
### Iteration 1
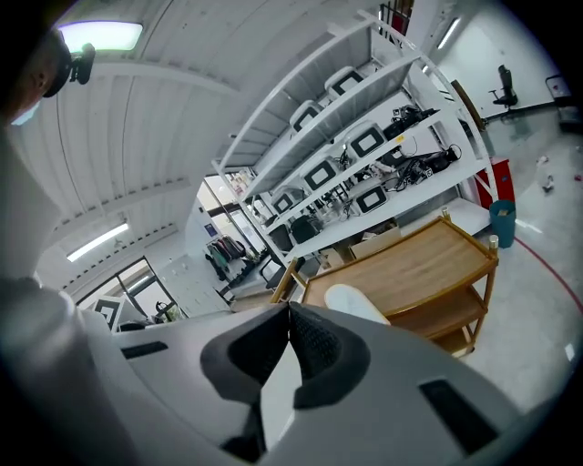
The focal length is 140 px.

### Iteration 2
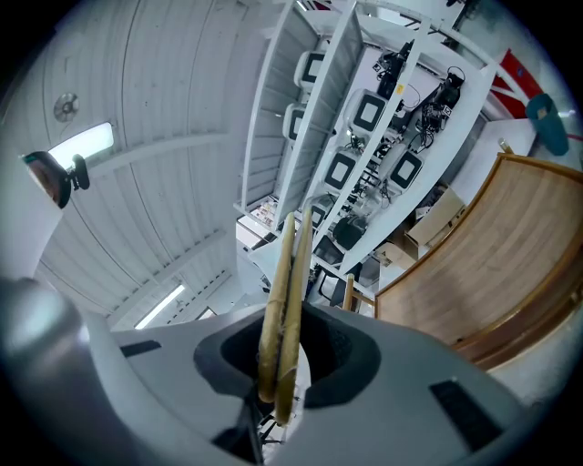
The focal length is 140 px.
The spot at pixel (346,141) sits 1.15m from the camera.
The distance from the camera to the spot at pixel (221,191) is 2.33m.
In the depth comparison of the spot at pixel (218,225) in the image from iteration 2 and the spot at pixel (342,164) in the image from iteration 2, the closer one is the spot at pixel (342,164) in the image from iteration 2.
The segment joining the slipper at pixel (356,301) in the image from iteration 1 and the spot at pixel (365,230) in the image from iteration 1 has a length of 0.98m.
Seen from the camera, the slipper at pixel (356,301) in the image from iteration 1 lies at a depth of 0.34m.
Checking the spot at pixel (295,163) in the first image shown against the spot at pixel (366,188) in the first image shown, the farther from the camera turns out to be the spot at pixel (295,163) in the first image shown.
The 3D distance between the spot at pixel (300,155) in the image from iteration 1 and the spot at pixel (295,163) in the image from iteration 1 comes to 0.17m.
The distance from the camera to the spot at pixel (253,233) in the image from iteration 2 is 5.86m.
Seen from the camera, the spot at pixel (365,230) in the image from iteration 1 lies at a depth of 1.15m.
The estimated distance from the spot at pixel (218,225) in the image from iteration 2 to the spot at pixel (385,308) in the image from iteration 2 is 3.09m.
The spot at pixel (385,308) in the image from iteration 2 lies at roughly 0.40m from the camera.
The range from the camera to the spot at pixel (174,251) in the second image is 2.04m.
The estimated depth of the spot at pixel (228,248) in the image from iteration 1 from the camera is 4.07m.
